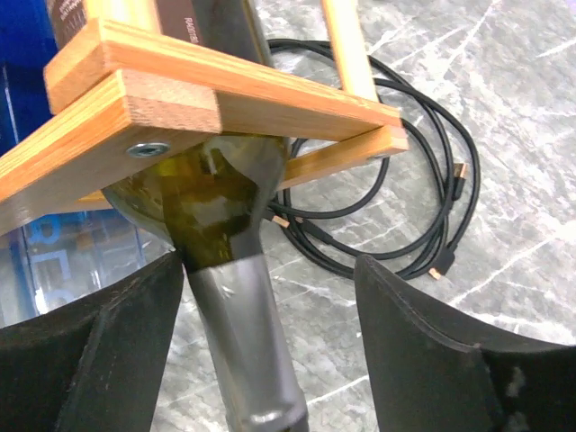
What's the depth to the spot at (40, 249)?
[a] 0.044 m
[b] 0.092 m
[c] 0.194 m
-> [c] 0.194 m
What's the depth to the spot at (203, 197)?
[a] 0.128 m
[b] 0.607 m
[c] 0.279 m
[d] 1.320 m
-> [a] 0.128 m
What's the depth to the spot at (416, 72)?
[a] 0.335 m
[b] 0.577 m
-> [a] 0.335 m
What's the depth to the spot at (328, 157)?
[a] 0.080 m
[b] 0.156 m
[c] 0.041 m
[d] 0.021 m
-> [b] 0.156 m
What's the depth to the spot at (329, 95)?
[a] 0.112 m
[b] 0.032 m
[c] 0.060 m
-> [a] 0.112 m
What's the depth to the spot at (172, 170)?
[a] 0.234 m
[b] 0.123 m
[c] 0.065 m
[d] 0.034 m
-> [b] 0.123 m
